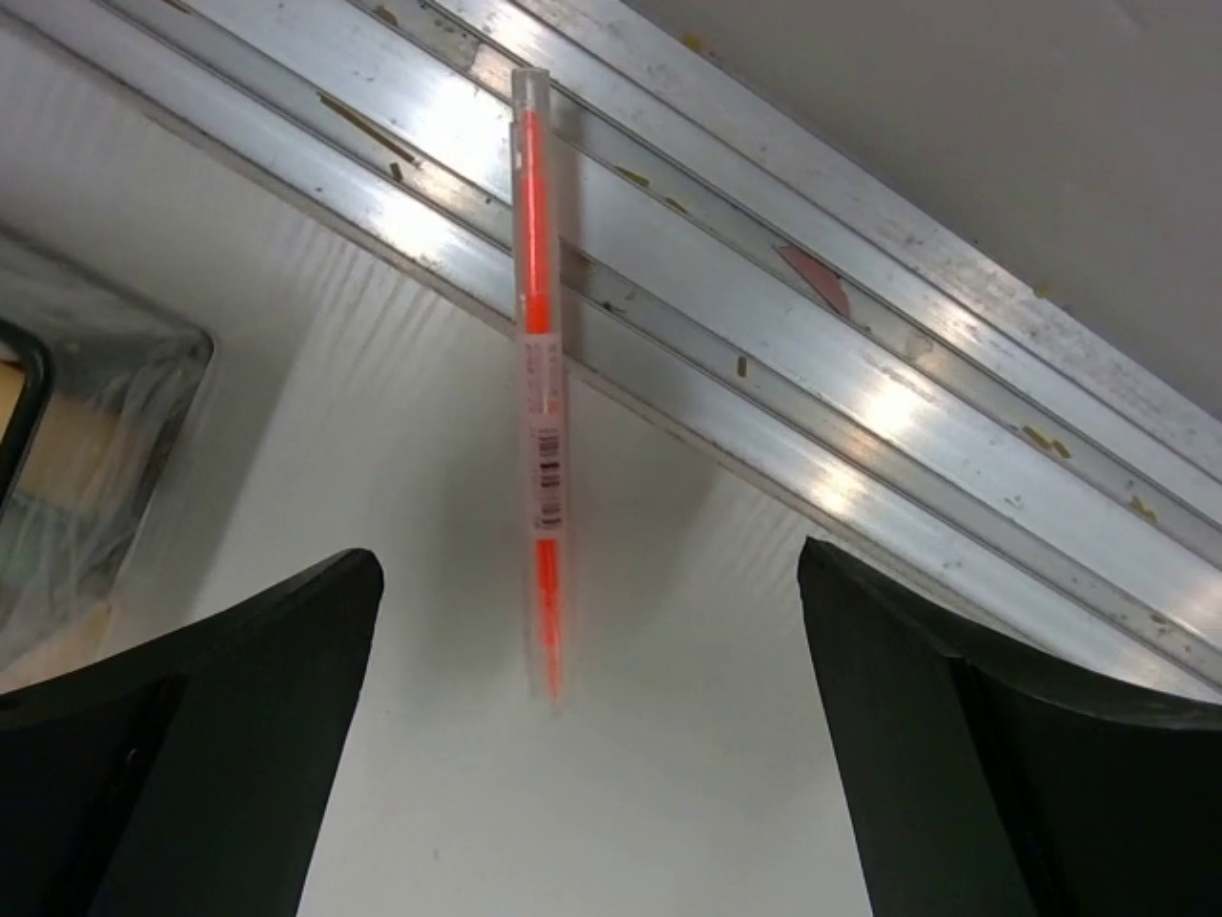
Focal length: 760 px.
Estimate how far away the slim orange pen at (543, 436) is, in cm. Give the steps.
True size ≈ 15.9 cm
Edge pixels: (531, 69), (553, 699)
Size in pixels = √((553 − 531)² + (699 − 69)²) = 630 px
Distance = focal length × true size ÷ size in pixels = 760 × 15.9 ÷ 630 = 19.2 cm
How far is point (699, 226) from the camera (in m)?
0.186
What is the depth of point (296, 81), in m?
0.177
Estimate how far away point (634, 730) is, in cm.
20.8
